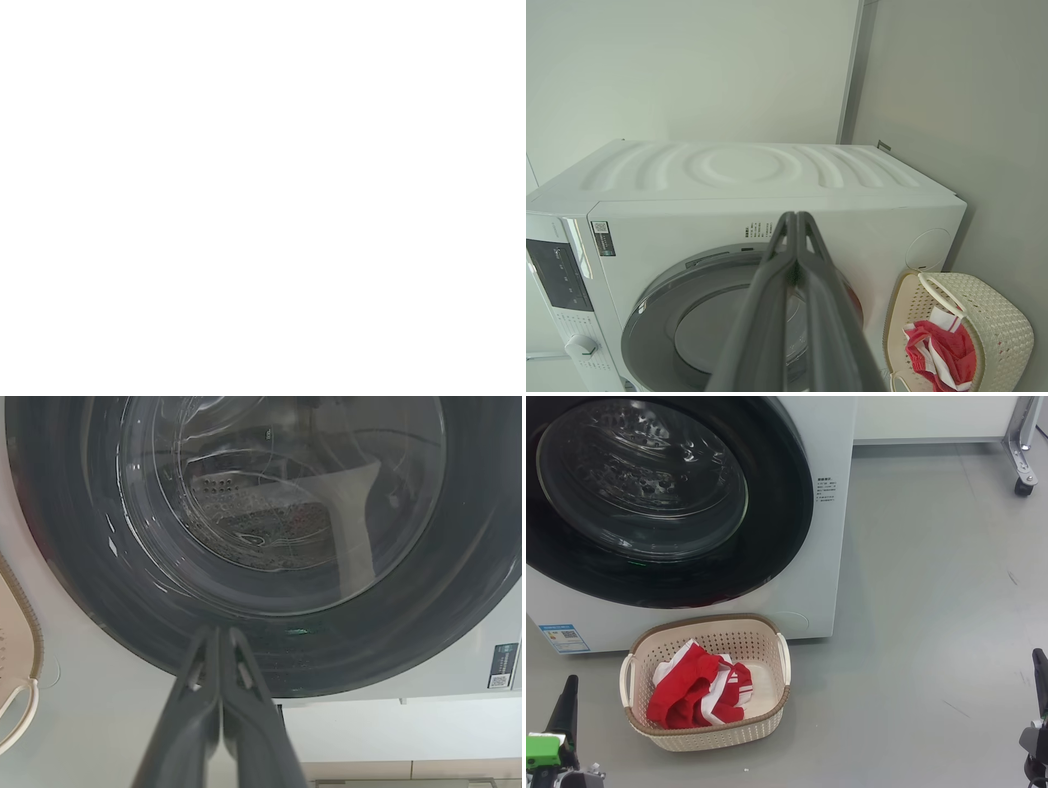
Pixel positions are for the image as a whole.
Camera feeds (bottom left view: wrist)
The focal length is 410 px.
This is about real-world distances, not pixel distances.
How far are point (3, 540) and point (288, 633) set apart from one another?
318 mm

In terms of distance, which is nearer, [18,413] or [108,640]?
[18,413]

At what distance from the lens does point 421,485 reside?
0.375 meters

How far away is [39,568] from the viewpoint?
41.9cm

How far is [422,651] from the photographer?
0.365 meters

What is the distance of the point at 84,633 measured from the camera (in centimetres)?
47.0

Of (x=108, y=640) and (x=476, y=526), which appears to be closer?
(x=476, y=526)

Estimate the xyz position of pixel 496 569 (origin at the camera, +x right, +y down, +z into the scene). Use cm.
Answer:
(18.4, -1.8, 33.8)

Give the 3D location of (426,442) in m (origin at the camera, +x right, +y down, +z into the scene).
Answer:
(0.144, -0.130, 0.361)

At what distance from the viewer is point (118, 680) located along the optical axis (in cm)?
51.4

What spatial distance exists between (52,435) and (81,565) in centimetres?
11.8

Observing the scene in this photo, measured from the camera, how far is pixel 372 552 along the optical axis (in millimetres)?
405

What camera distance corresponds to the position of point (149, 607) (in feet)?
1.293

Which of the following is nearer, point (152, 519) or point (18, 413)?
point (18, 413)

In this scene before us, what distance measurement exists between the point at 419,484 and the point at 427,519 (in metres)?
0.032

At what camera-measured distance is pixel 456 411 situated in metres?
0.321

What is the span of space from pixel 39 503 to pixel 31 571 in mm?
125
